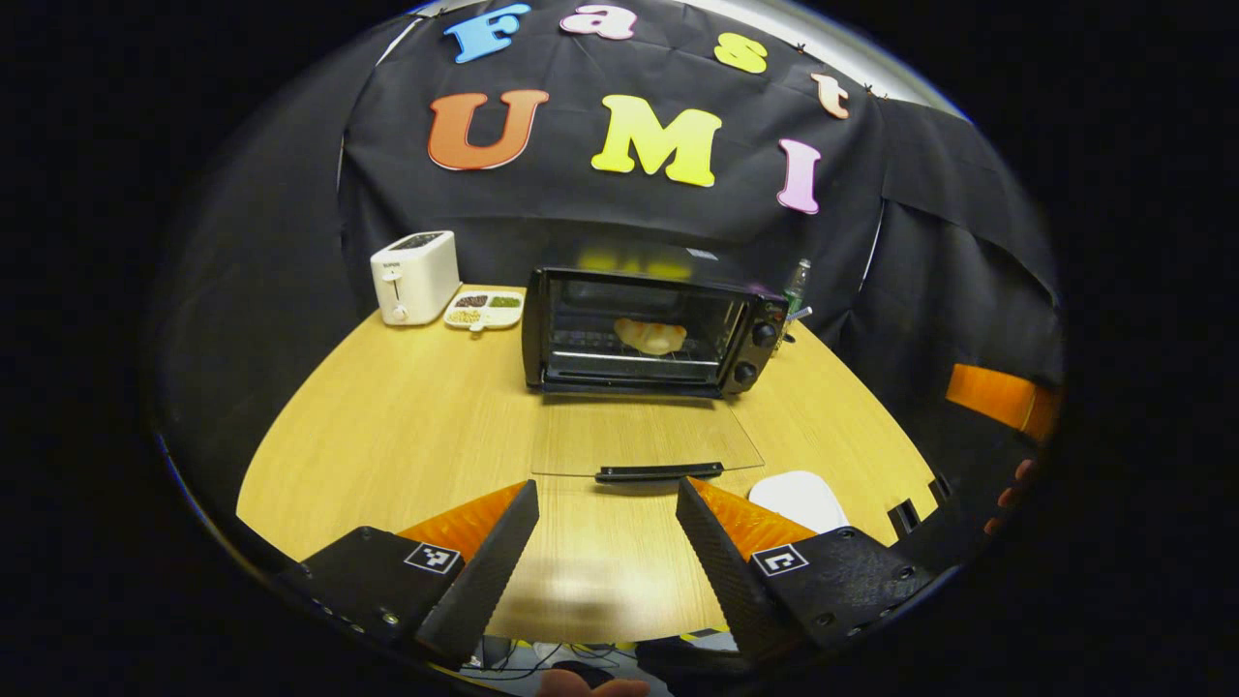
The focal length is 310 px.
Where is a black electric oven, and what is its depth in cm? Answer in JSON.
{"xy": [608, 327], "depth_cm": 45.0}
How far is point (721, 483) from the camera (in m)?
0.323
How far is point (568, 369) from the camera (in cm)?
40.2
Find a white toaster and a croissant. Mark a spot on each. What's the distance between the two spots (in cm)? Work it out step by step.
White toaster: at (414, 272), depth: about 42.3 cm
Croissant: at (655, 337), depth: about 39.8 cm
Gap across the image: about 40.3 cm
Depth gap = 42.3 - 39.8 = 2.5 cm
Total distance = sqrt(gap across the image^2 + depth gap^2) = sqrt(40.3^2 + 2.5^2) = 40.4 cm
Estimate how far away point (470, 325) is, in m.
0.501
